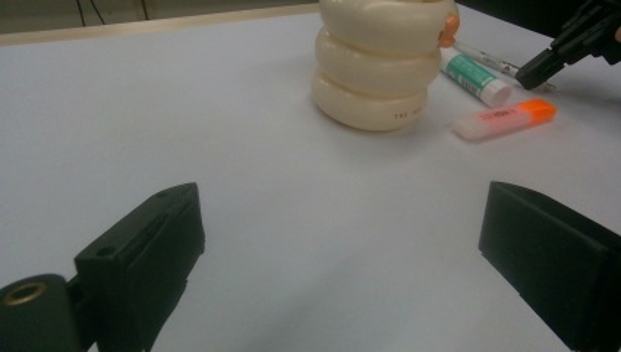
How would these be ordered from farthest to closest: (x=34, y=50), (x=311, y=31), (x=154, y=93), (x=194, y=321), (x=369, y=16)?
(x=311, y=31)
(x=34, y=50)
(x=154, y=93)
(x=369, y=16)
(x=194, y=321)

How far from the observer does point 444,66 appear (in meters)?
0.355

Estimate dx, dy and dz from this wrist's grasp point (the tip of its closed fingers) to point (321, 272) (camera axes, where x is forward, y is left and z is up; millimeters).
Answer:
(57, 4, -44)

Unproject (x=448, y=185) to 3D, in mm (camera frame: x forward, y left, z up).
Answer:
(228, -99, -7)

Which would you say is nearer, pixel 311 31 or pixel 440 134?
pixel 440 134

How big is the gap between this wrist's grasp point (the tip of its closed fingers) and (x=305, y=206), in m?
0.090

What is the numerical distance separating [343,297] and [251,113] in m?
0.170

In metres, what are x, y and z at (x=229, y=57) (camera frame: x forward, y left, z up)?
(0.338, 0.087, 0.126)

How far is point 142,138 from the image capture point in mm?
232

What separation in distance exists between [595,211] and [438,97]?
161 millimetres

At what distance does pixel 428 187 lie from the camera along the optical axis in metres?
0.225

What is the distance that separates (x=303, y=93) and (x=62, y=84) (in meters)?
0.209

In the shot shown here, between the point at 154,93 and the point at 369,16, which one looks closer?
the point at 369,16

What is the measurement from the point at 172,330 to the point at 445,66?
0.356 meters

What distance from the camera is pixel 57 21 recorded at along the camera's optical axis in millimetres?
1142

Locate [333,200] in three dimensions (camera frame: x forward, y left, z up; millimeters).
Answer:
(208, -15, -16)

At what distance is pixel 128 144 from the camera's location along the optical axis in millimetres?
226

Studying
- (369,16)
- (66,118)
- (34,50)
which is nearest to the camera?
(369,16)

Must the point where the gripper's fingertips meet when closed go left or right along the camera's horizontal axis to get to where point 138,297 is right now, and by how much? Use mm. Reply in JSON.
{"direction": "left", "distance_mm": 43}

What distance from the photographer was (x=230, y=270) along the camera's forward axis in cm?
16.6

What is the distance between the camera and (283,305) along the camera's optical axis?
0.155m

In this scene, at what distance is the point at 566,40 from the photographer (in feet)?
1.059

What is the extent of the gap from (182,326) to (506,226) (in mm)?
137

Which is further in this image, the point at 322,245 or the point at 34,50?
the point at 34,50

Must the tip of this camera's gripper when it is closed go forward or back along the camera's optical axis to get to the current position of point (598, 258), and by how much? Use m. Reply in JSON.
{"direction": "back", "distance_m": 0.053}

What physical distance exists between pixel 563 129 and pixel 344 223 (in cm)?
25.8

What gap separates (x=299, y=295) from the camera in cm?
15.9
